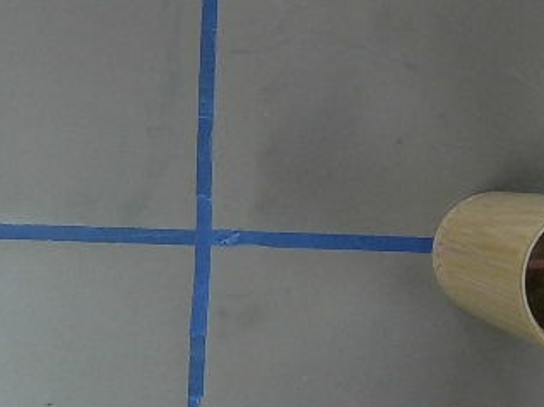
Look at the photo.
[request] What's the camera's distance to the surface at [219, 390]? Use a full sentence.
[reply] The surface at [219, 390] has a depth from the camera of 0.509 metres.
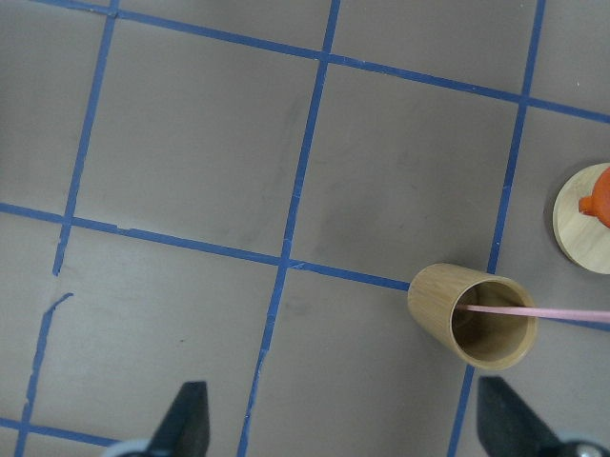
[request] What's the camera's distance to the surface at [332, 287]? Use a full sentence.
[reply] The surface at [332, 287] has a depth from the camera of 0.503 metres.
